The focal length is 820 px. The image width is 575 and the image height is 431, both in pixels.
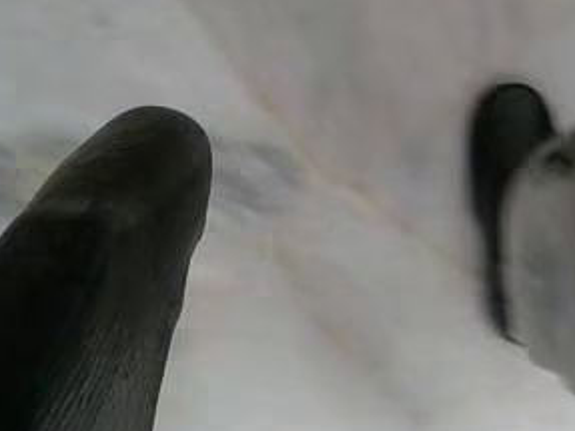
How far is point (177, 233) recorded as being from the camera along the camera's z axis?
94mm

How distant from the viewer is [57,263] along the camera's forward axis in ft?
0.232

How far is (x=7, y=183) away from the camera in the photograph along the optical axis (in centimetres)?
65.9

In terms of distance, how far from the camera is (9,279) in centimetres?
6.9

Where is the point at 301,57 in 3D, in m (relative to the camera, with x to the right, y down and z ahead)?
(0.011, -0.119, 0.611)

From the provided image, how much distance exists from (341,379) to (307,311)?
0.060m

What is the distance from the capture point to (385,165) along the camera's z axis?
0.617 m

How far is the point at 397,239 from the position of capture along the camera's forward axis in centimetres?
62.5

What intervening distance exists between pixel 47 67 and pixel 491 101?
0.335 metres

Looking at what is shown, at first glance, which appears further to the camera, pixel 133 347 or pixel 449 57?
pixel 449 57

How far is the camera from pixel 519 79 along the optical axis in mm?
593

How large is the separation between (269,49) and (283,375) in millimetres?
252

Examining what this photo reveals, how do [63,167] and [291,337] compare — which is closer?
[63,167]

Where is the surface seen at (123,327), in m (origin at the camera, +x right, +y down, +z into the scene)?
(-0.014, 0.010, 0.075)

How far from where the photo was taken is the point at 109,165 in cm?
8.9

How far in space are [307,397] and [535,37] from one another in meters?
0.329

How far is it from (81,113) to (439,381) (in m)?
0.342

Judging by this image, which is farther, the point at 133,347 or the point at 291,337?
the point at 291,337

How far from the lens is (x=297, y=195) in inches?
24.77

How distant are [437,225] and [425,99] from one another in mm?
97

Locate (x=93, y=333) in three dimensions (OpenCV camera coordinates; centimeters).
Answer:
(-1.5, 0.9, 6.9)
